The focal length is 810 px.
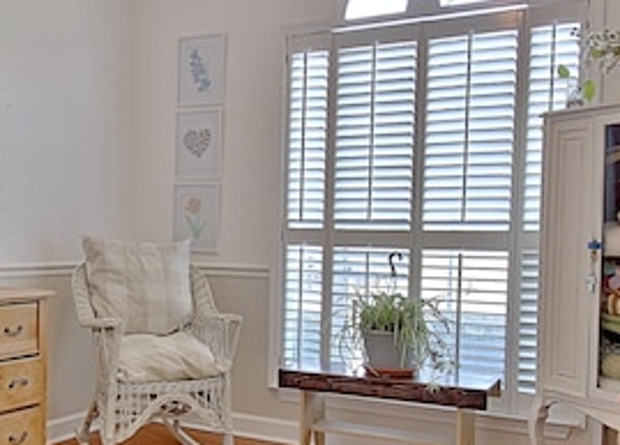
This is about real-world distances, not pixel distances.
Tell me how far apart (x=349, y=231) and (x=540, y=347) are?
3.71ft

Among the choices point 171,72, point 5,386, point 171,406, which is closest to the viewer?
point 5,386

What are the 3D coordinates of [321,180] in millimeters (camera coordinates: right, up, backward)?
(45, 209, -4211)

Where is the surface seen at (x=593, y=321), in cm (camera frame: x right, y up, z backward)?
(107, -39, -324)

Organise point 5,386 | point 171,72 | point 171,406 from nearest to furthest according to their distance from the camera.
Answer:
point 5,386 < point 171,406 < point 171,72

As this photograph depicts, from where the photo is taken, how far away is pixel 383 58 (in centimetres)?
408

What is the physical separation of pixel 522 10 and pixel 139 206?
2274 mm

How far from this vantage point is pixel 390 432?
3953 millimetres

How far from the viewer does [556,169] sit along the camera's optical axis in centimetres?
336

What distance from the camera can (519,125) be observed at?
3.83 m

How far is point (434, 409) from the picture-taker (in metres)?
4.00

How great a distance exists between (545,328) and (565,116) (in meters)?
0.85

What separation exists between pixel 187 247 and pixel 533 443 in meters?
1.93

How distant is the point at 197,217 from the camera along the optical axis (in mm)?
4503

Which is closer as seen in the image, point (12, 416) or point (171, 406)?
point (12, 416)

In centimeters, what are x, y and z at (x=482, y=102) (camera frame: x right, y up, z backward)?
(77, 54, -389)

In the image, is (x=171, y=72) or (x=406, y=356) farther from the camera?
(x=171, y=72)

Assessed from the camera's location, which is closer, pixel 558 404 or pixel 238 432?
pixel 558 404

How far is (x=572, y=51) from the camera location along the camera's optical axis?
375 cm

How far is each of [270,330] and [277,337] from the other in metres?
0.05

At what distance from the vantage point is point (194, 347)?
12.6 ft

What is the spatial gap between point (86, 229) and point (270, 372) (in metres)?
1.28

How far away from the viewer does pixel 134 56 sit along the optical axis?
15.5 feet
